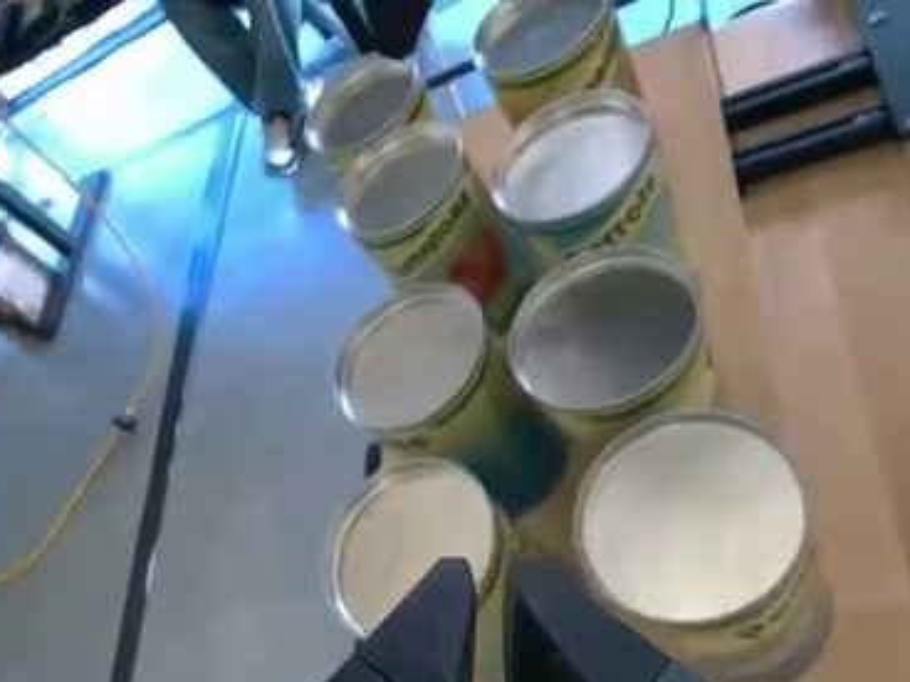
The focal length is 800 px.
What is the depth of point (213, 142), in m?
2.743
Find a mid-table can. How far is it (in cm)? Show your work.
Pixel: (582, 193)
Opposite edges: (492, 187), (657, 168)
Size in the image = √((657 - 492)² + (187 - 168)²) = 166 px
Real size ≈ 6.7 cm
Distance from the camera = focal length · real size / size in the image = 800 · 6.7 / 166 = 32.3 cm
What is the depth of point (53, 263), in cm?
283.2
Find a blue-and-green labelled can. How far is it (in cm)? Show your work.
Pixel: (609, 347)
Opposite edges: (515, 377), (701, 309)
Size in the image = √((701 - 515)² + (377 - 309)²) = 198 px
Real size ≈ 6.7 cm
Distance from the camera = focal length · real size / size in the image = 800 · 6.7 / 198 = 27.1 cm
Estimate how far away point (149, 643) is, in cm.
182.7
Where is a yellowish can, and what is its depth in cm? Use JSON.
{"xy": [691, 527], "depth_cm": 23.9}
